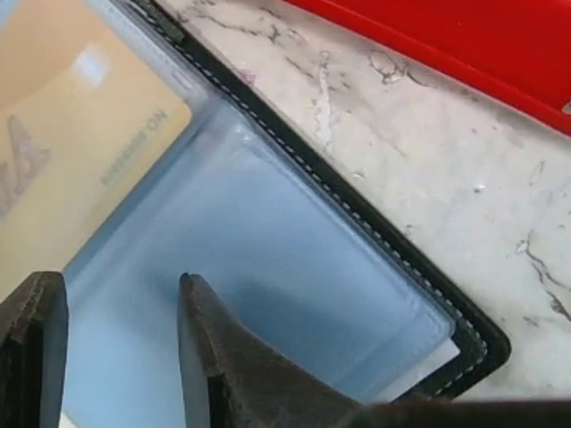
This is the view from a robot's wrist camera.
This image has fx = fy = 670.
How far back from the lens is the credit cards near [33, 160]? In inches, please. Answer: About 6.6 inches.
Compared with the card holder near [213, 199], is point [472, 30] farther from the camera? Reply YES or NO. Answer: NO
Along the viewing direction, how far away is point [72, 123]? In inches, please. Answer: Depth: 6.4 inches.
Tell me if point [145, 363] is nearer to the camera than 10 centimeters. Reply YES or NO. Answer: NO
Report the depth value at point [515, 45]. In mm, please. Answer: It's 113 millimeters away.
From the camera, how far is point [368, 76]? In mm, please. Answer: The depth is 155 millimeters.
